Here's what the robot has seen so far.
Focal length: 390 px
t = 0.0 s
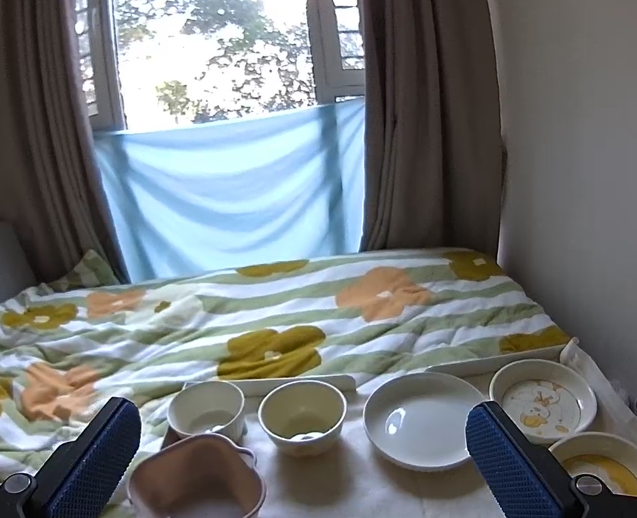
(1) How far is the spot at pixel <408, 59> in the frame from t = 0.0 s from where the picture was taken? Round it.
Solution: ~135 centimeters.
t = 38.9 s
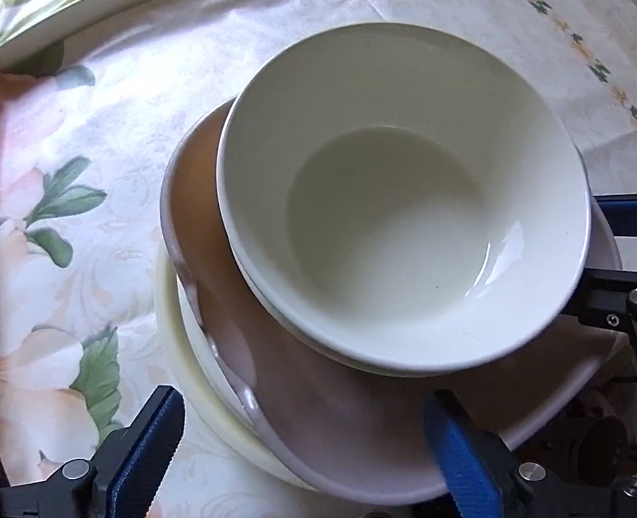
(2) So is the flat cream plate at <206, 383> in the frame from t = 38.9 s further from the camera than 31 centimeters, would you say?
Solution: No.
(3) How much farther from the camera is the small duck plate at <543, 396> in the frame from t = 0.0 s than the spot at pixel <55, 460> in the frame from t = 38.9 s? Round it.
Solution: 37 centimeters.
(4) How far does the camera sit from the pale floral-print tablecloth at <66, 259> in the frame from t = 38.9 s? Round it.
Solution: ~20 centimeters.
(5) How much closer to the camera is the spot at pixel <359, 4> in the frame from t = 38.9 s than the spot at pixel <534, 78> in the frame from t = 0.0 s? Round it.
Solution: 86 centimeters.
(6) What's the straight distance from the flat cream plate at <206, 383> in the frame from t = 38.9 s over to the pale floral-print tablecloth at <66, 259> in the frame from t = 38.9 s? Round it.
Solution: ~13 centimeters.
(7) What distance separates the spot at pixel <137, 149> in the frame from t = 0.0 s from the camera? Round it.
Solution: ~148 centimeters.
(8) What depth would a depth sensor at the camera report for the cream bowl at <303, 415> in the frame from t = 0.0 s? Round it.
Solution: ~53 centimeters.
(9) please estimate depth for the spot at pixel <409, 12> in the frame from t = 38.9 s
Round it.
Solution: ~29 centimeters.
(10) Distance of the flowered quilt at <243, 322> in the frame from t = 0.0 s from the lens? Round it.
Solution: ~115 centimeters.
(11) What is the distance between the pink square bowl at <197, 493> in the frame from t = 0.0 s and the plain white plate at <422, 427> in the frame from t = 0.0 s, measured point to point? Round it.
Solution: ~33 centimeters.
